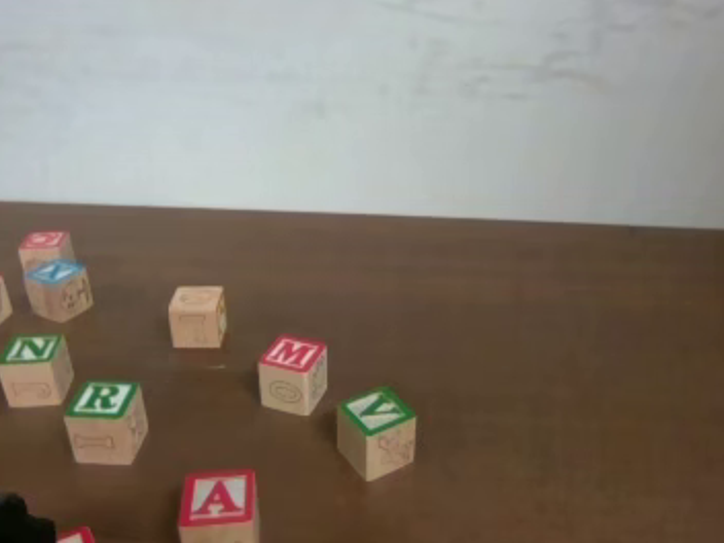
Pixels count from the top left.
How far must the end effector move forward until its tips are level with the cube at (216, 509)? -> 14.3 centimetres
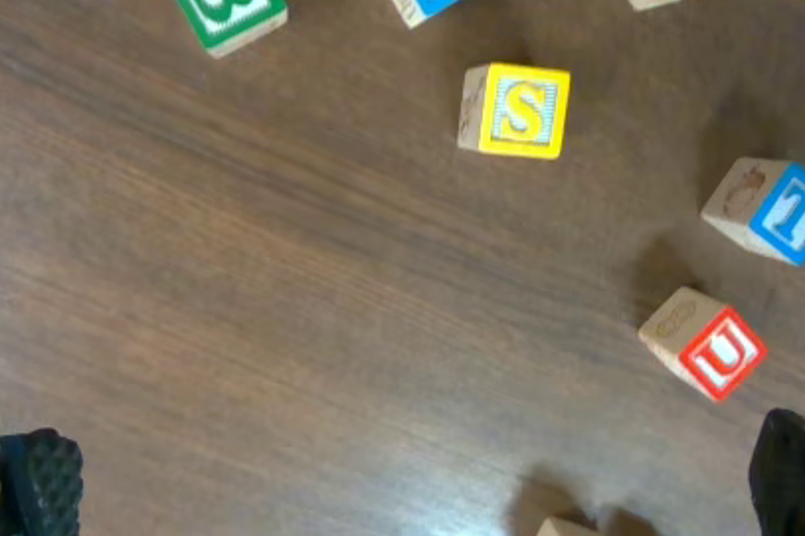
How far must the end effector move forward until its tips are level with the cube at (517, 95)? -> 15.1 centimetres
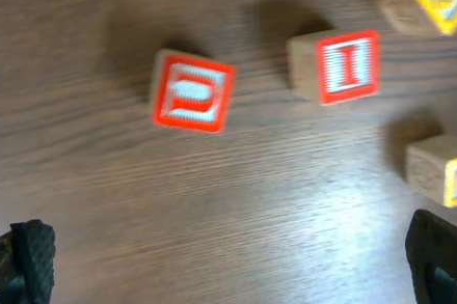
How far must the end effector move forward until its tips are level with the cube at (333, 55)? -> 7.8 centimetres
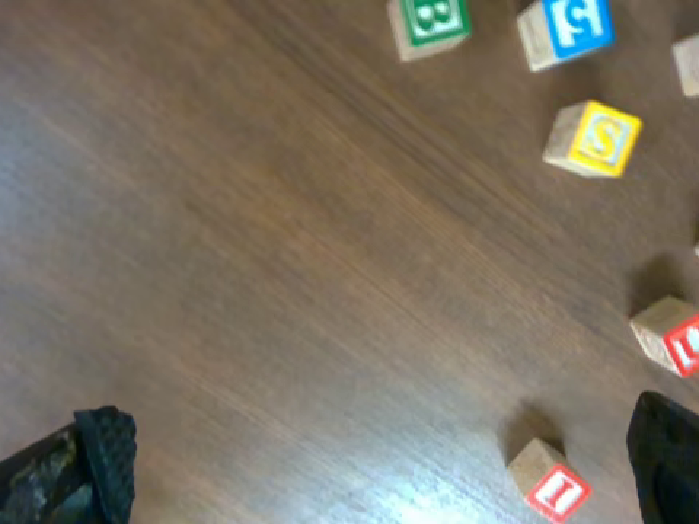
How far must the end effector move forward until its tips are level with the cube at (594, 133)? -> 17.3 centimetres
